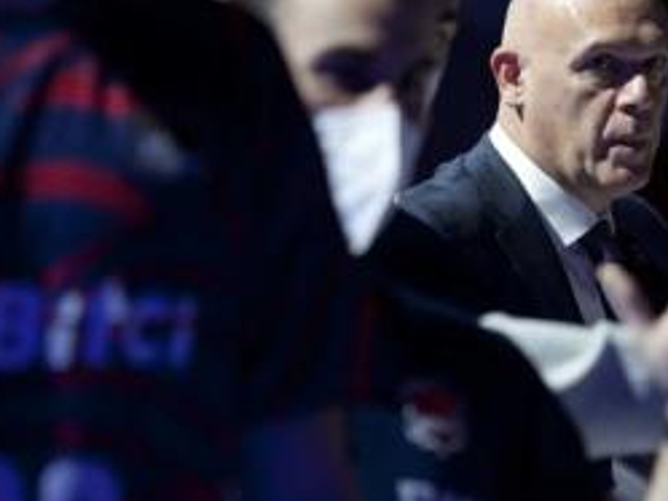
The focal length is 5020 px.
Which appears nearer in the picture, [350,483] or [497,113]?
[350,483]

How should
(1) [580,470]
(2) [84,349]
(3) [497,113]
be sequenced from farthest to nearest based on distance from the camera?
(3) [497,113] > (1) [580,470] > (2) [84,349]

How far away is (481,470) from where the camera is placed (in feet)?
17.5

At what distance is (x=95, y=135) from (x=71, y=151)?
29 mm

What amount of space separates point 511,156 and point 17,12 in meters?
3.72

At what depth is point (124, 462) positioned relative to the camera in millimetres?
4423

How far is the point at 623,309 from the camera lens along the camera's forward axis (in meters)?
4.73

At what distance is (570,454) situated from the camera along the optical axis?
524 cm

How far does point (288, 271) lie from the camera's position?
4.62 metres

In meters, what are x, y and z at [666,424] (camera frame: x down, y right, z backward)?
(0.16, 0.31, -4.74)

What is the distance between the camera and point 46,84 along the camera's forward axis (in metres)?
4.45

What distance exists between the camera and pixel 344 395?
4.66 meters

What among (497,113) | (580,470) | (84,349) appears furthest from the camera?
(497,113)

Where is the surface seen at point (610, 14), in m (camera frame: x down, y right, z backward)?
(-0.39, 0.46, -8.34)

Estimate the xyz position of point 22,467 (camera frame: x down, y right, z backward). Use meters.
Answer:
(0.19, -0.27, -4.37)

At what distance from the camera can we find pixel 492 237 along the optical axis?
24.7 feet

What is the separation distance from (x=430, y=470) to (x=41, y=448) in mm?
1318

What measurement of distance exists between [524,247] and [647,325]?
2.93 metres

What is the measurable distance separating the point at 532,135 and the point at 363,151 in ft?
10.3

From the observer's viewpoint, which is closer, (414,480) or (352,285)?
(352,285)

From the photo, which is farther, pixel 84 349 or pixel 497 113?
pixel 497 113

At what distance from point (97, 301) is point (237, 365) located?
20 cm

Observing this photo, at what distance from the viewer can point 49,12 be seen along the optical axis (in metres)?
4.50
